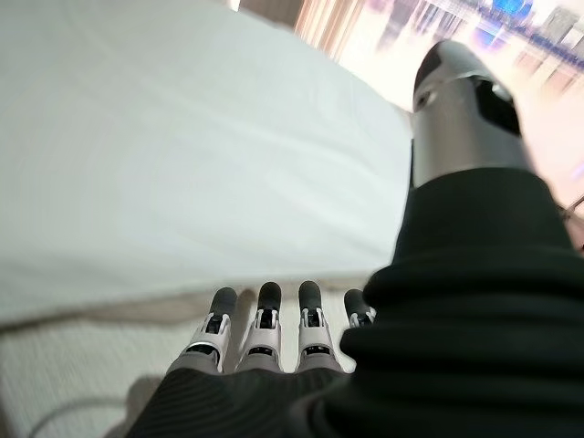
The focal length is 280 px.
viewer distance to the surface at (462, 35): 200 cm
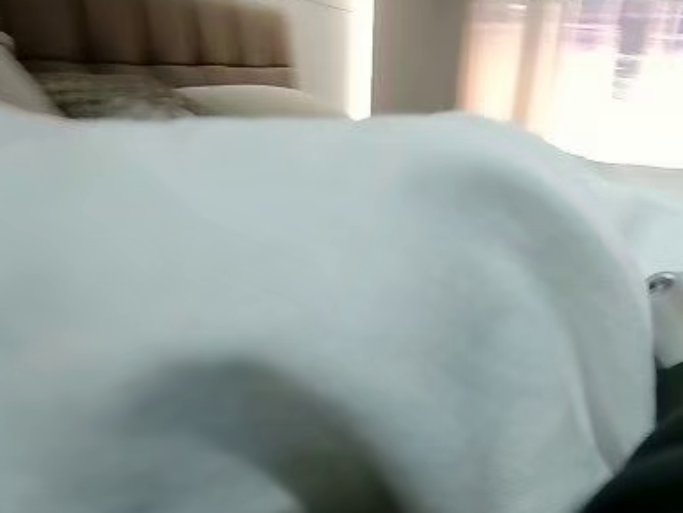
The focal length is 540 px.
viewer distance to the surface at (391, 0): 259 cm
